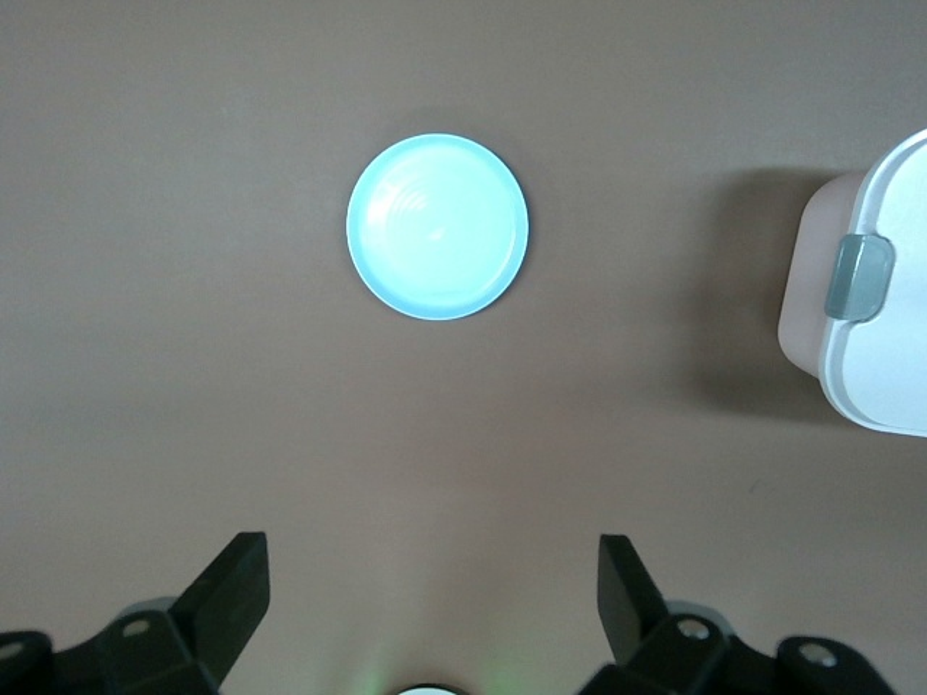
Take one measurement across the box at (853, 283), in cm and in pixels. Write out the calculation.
Real size ~ 20.8 cm
Opposite edges: (853, 174), (853, 420)
Size in the image = 420 - 174 = 246 px
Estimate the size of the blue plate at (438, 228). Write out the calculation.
Real size ~ 18.6 cm
Opposite edges: (438, 133), (438, 320)
Size in the image = 320 - 133 = 187 px
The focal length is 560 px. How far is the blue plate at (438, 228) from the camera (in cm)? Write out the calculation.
Distance from the camera = focal length * real size / size in the image = 560 * 18.6 / 187 = 55.7 cm
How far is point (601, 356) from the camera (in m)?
0.603
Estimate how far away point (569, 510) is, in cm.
64.2
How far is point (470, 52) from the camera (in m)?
0.549
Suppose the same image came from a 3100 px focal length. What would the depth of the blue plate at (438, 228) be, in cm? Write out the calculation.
Distance from the camera = focal length * real size / size in the image = 3100 * 18.6 / 187 = 308.3 cm
